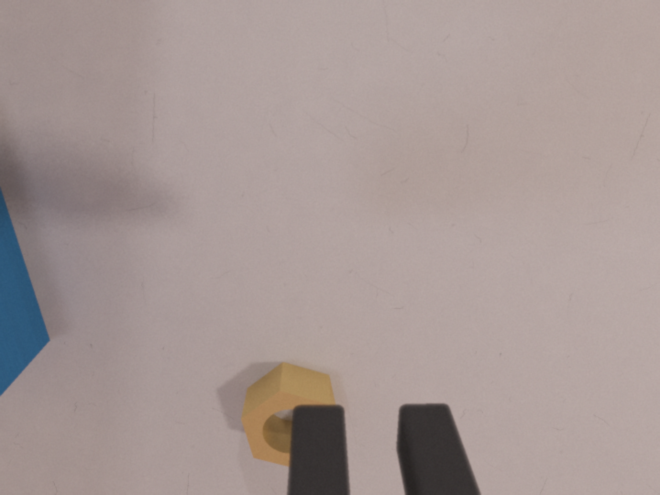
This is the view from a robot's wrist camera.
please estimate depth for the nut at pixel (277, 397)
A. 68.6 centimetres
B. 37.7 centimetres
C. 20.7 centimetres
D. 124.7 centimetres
C
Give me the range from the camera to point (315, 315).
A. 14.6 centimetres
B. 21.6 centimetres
B
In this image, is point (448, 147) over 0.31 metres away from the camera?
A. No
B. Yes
A
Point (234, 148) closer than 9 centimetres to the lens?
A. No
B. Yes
A
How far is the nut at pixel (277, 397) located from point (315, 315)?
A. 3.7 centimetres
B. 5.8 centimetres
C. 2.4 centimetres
A
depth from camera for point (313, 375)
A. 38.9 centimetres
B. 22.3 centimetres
B
